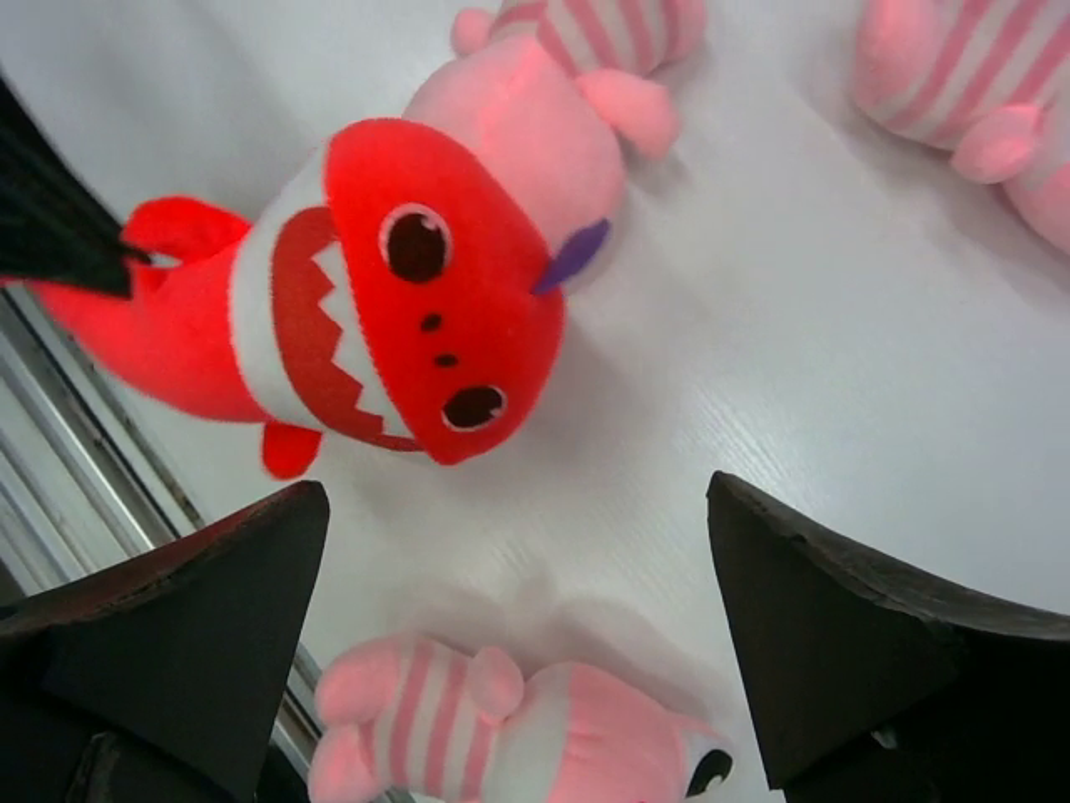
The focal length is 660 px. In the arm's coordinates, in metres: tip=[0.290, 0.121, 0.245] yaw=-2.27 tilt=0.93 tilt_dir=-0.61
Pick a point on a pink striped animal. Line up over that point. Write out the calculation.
Pink striped animal: pixel (422, 718)
Spot straight below the gripper: (580, 462)
Offset right in the picture ≈ -0.073 m
Offset up in the picture ≈ -0.117 m
Picture right, in the arm's axes = (cos(yaw), sin(yaw)) = (cos(-2.27), sin(-2.27)) = (-0.644, -0.765)
Picture up, in the arm's axes = (-sin(yaw), cos(yaw)) = (0.765, -0.644)
Move = offset right × picture right + offset up × picture up = -0.073 × (-0.644, -0.765) + (-0.117) × (0.765, -0.644) = (-0.042, 0.131) m
New position = tip + move = (0.290, 0.121) + (-0.042, 0.131) = (0.248, 0.252) m
Length of the move = √((-0.042)² + 0.131²) = 0.138 m
Lined up before moving (within 0.02 m)? 0.138 ≥ 0.02, so no
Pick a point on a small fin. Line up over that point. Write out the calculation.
Small fin: pixel (288, 447)
Spot straight below the gripper: (580, 462)
Offset right in the picture ≈ -0.118 m
Offset up in the picture ≈ 0.010 m
Picture right, in the arm's axes = (cos(yaw), sin(yaw)) = (cos(-2.27), sin(-2.27)) = (-0.644, -0.765)
Picture up, in the arm's axes = (-sin(yaw), cos(yaw)) = (0.765, -0.644)
Move = offset right × picture right + offset up × picture up = -0.118 × (-0.644, -0.765) + 0.010 × (0.765, -0.644) = (0.084, 0.084) m
New position = tip + move = (0.290, 0.121) + (0.084, 0.084) = (0.374, 0.205) m
Length of the move = √(0.084² + 0.084²) = 0.119 m
Lined up before moving (within 0.02 m)? 0.119 ≥ 0.02, so no
